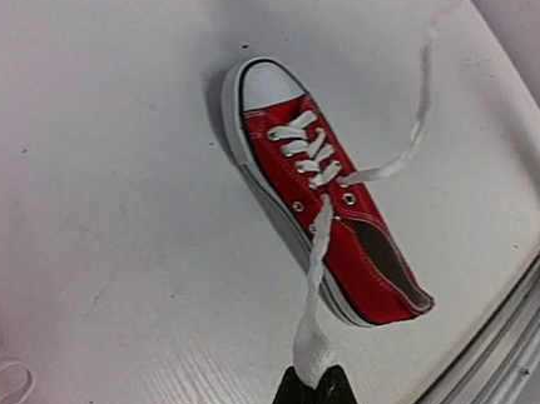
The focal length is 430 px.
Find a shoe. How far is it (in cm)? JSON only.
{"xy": [286, 146], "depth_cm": 31.9}
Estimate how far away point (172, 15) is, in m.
0.371
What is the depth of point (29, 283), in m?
0.227
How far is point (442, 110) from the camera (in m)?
0.534
